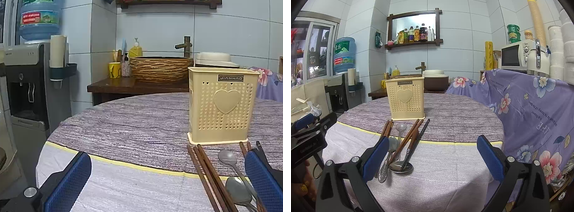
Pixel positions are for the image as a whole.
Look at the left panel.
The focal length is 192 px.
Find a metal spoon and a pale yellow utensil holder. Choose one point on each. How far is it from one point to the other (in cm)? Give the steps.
Metal spoon: at (239, 190), depth: about 22.9 cm
Pale yellow utensil holder: at (222, 106), depth: about 36.5 cm
Offset across the image: about 11.1 cm
Depth offset = 36.5 - 22.9 = 13.6 cm
Total distance = sqrt(offset across the image^2 + depth offset^2) = sqrt(11.1^2 + 13.6^2) = 17.6 cm
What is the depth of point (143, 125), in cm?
48.0
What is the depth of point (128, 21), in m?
1.348
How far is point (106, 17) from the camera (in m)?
1.170
